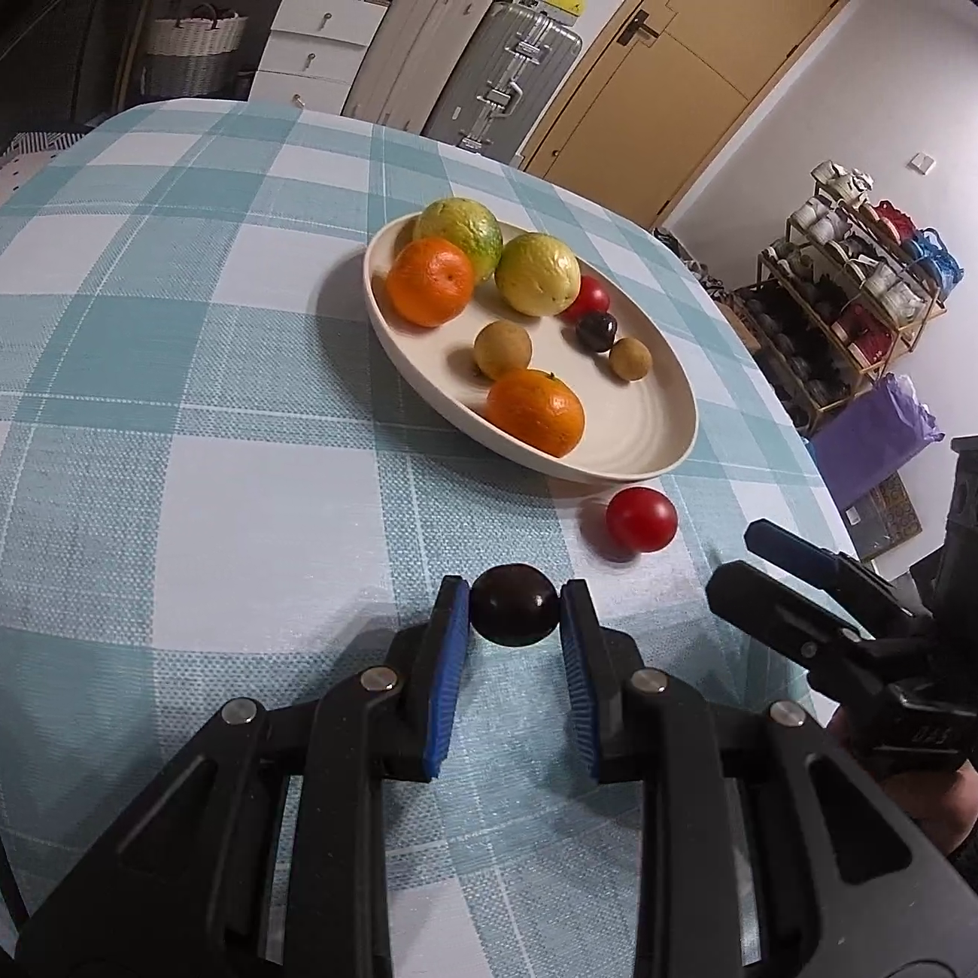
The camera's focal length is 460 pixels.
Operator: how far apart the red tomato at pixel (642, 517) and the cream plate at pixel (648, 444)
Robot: roughly 2.9 inches
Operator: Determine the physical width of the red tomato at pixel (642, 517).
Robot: roughly 1.4 inches
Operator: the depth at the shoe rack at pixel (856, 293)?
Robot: roughly 54.4 inches
